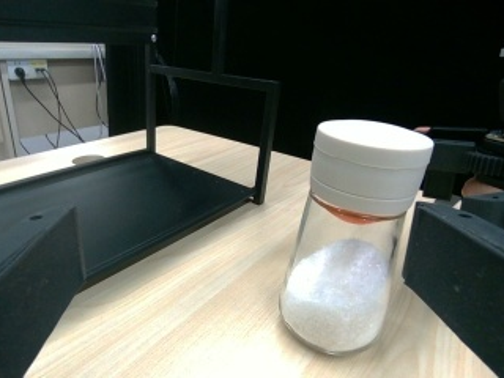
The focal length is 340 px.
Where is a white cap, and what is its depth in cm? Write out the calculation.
Pixel: (372, 155)
Opposite edges: (313, 156), (421, 178)
Apparent span = √((421 − 313)² + (178 − 156)²) = 110 px
Real span ≈ 5.4 cm
Depth = focal length × real span / apparent span = 340 × 5.4 / 110 = 16.7 cm
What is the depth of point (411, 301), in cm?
27.0
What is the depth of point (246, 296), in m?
0.267
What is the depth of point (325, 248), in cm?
19.4
